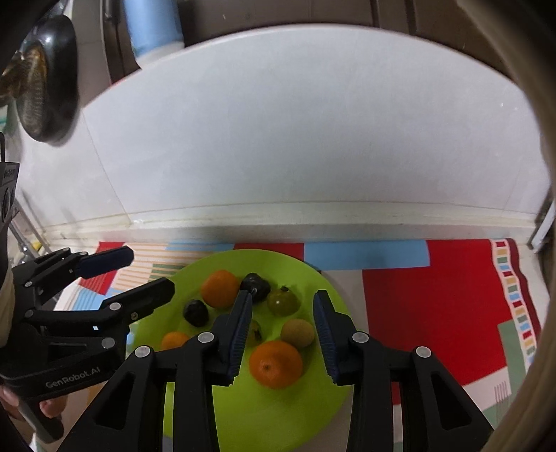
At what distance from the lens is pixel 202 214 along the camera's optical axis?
0.878ft

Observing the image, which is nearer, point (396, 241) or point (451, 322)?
point (451, 322)

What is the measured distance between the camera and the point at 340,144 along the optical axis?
0.632 feet

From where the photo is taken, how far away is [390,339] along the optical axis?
0.165 metres

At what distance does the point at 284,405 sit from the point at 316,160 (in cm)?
22.3

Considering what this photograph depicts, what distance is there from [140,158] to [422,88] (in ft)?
1.029

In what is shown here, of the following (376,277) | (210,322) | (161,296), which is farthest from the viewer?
(376,277)

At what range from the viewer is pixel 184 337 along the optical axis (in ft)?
0.533

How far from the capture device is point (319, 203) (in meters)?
0.241

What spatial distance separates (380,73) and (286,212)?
179 mm

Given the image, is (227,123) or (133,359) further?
(227,123)

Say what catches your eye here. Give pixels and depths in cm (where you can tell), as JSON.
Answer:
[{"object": "striped mat", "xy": [438, 295], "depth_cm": 18.3}, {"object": "green tomato", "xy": [284, 301], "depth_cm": 19.0}, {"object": "tan fruit", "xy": [297, 333], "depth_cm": 16.2}, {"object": "dark pan", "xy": [42, 90]}, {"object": "dark plum", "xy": [256, 287], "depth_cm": 20.2}, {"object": "orange", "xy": [220, 289], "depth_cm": 19.5}]

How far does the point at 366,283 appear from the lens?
216mm

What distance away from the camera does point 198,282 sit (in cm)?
22.8

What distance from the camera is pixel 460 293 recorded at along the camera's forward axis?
176 millimetres

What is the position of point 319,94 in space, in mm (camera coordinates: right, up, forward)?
(36, 115, 164)

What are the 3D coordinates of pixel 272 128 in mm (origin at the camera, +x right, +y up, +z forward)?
(-5, 91, 191)

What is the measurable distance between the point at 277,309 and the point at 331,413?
10.7 centimetres
